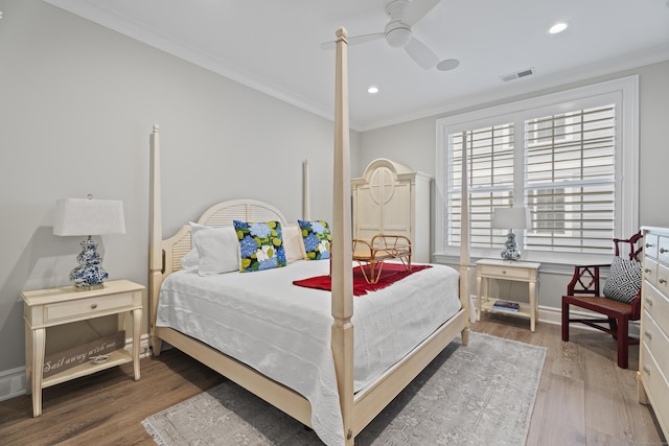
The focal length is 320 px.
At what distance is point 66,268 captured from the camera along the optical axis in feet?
7.46

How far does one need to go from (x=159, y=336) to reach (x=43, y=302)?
912 mm

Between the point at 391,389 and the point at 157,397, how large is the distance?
1510 millimetres

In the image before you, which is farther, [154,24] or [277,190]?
[277,190]

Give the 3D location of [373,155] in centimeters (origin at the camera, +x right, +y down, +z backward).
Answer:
(62, -108, -504)

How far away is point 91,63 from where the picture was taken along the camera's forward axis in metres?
2.38

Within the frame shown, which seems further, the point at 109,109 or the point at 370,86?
the point at 370,86

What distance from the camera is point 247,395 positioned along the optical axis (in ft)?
6.79

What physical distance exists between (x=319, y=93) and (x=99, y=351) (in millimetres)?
3376

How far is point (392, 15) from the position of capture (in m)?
2.29

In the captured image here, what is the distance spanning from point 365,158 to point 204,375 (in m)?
3.85

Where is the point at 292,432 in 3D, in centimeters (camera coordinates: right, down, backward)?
(-23, 113, -170)

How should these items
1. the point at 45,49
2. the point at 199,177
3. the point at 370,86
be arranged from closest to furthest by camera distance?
1. the point at 45,49
2. the point at 199,177
3. the point at 370,86

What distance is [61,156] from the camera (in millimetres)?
2244

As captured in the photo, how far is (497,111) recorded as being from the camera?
3.87m

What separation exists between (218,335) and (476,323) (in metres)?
2.81

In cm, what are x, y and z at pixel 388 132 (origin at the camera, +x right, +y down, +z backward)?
(83, -140, -486)

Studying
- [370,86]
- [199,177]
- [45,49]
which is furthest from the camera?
[370,86]

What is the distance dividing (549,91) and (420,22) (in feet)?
6.55

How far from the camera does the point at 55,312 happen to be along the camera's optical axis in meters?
1.92

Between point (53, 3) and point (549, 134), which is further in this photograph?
point (549, 134)

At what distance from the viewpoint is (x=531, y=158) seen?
3.67 metres

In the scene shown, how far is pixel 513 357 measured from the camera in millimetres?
2627
